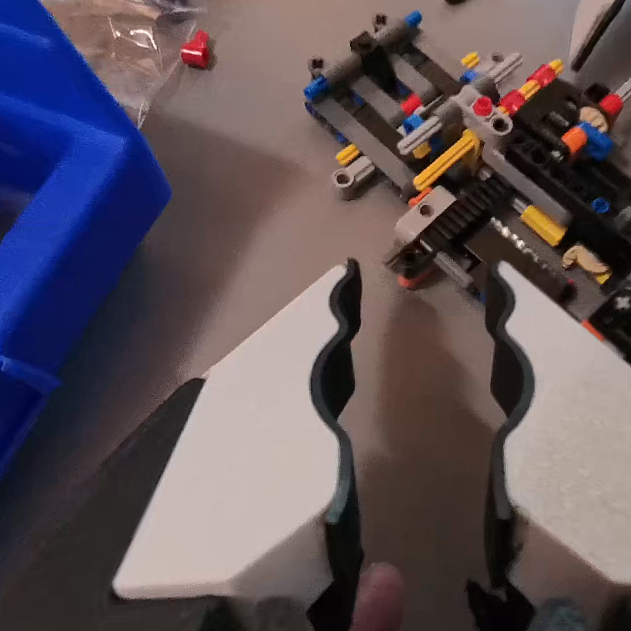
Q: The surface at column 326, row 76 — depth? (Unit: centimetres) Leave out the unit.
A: 19.7
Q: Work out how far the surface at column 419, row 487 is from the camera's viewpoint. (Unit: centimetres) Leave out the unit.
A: 16.0
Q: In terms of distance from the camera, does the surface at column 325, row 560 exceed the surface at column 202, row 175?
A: No
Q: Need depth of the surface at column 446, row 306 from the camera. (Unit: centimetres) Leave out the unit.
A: 18.0
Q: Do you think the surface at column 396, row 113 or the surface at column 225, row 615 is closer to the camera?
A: surface at column 225, row 615
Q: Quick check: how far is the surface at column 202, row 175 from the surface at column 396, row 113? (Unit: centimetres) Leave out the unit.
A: 7.4
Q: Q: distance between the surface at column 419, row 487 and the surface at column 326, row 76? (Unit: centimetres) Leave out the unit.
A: 14.5
